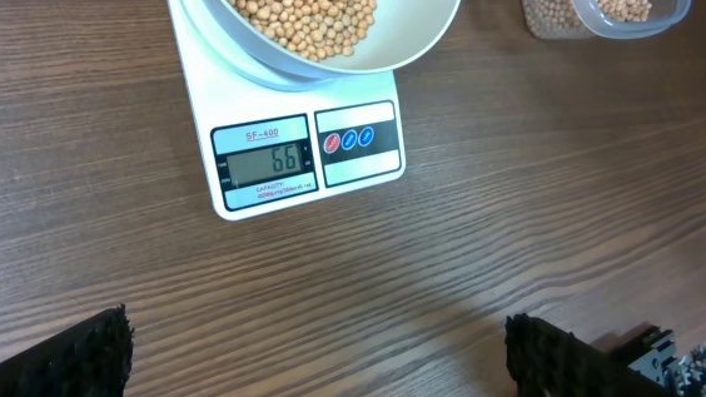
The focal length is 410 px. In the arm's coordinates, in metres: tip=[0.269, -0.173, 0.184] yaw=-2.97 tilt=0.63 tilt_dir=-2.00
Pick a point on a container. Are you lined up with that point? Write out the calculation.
Container: pixel (566, 15)
Spot straight below the gripper: (216, 253)
Error right in the picture: about 0.287 m
Error up in the picture: about 0.205 m
Picture right, in the arm's axes = (cos(yaw), sin(yaw)) = (cos(-2.97), sin(-2.97)) = (-0.985, -0.171)
Picture up, in the arm's axes = (-sin(yaw), cos(yaw)) = (0.171, -0.985)
Move = error right * picture right + error up * picture up = 0.287 * (-0.985, -0.171) + 0.205 * (0.171, -0.985) = (-0.248, -0.251) m
Goal = tip + move = (0.269, -0.173) + (-0.248, -0.251) = (0.021, -0.424) m
Distance to move = sqrt((-0.248)^2 + (-0.251)^2) = 0.353 m
Lined up (within 0.02 m)? 0.353 >= 0.02, so no
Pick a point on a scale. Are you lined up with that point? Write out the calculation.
Scale: pixel (301, 134)
Spot straight below the gripper: (216, 253)
Error right in the picture: about 0.052 m
Error up in the picture: about 0.082 m
Picture right, in the arm's axes = (cos(yaw), sin(yaw)) = (cos(-2.97), sin(-2.97)) = (-0.985, -0.171)
Picture up, in the arm's axes = (-sin(yaw), cos(yaw)) = (0.171, -0.985)
Move = error right * picture right + error up * picture up = 0.052 * (-0.985, -0.171) + 0.082 * (0.171, -0.985) = (-0.037, -0.090) m
Goal = tip + move = (0.269, -0.173) + (-0.037, -0.090) = (0.232, -0.263) m
Distance to move = sqrt((-0.037)^2 + (-0.090)^2) = 0.097 m
Lined up (within 0.02 m)? 0.097 >= 0.02, so no
